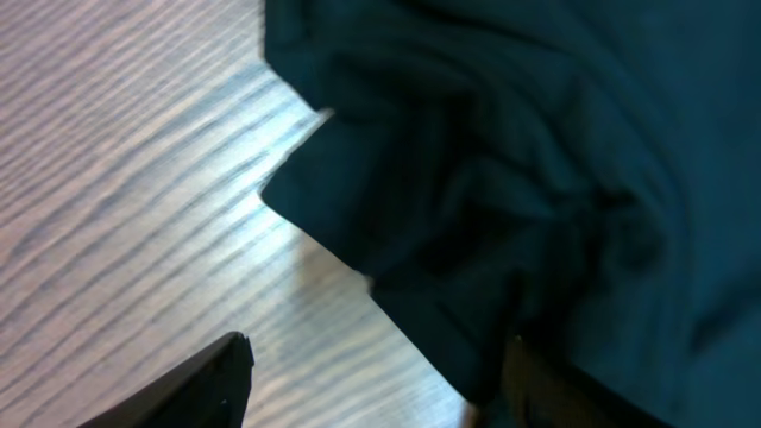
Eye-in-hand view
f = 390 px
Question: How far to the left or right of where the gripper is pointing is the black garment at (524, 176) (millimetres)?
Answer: 59 millimetres right, more or less.

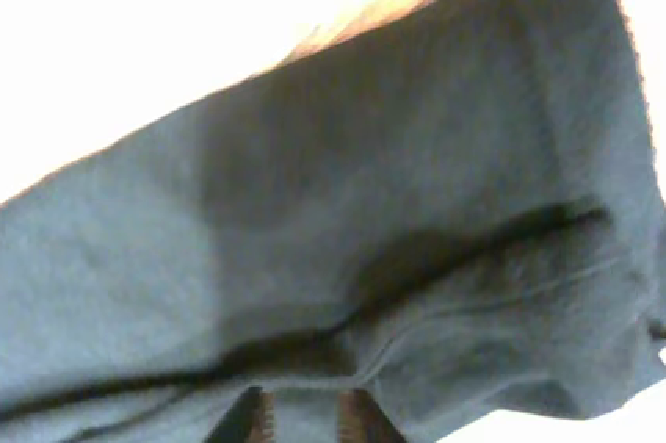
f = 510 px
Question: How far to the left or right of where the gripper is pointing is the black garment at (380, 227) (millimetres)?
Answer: 22 millimetres right, more or less.

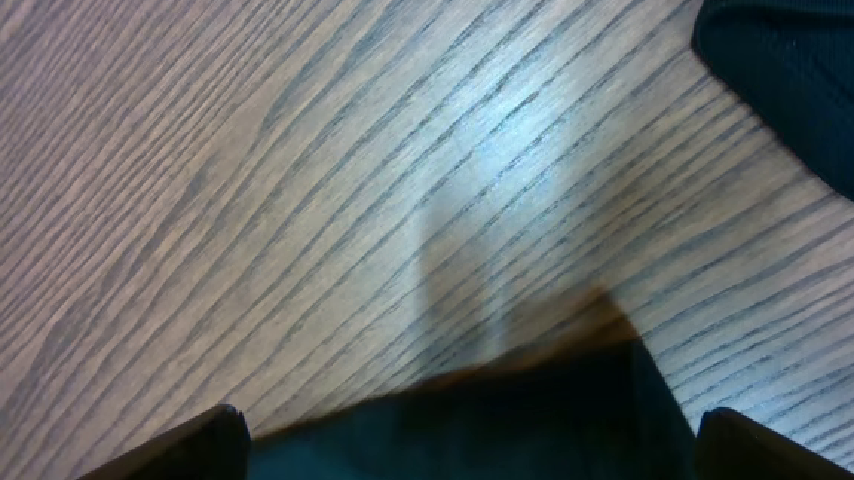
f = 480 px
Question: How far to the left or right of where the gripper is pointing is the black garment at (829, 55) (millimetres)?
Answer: 98 millimetres right, more or less.

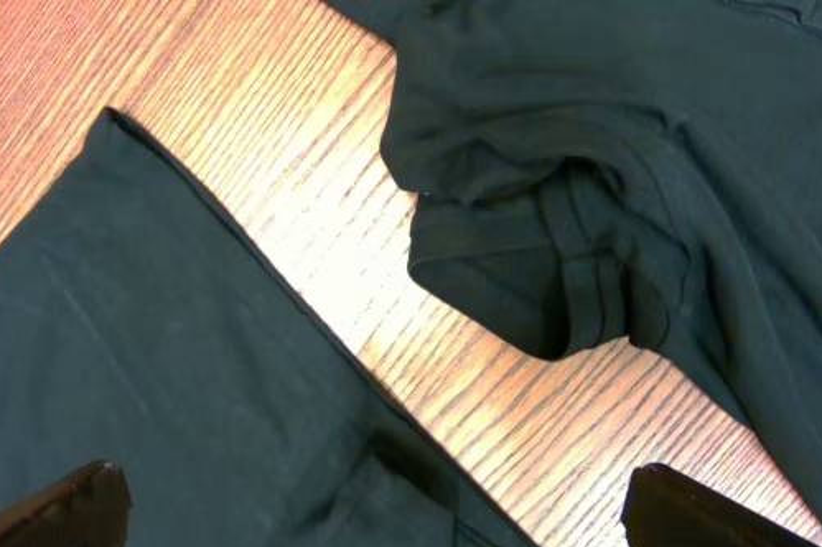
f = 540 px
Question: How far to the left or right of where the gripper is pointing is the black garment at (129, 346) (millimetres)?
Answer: 122 millimetres left, more or less.

